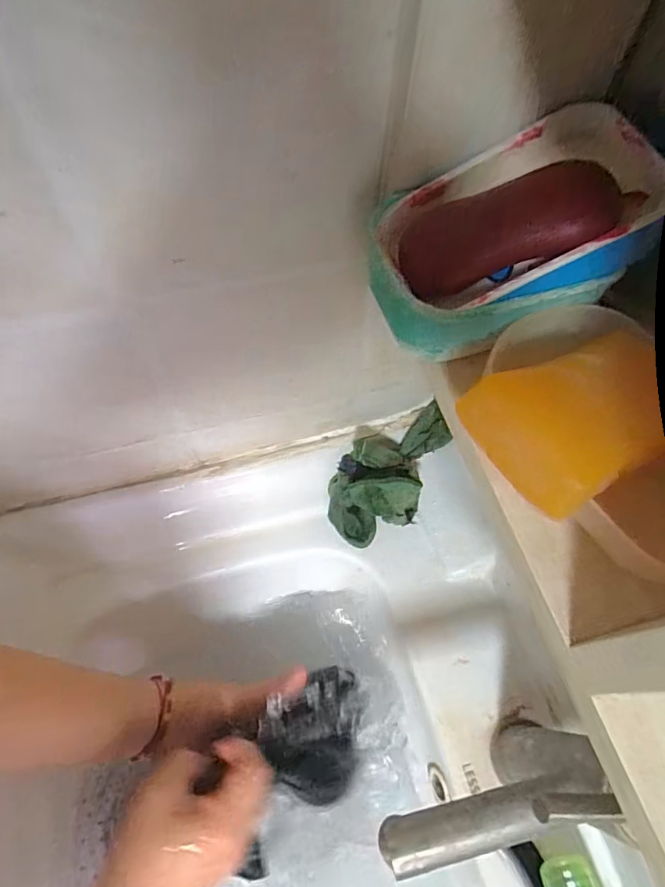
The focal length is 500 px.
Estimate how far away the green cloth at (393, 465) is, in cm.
46.9
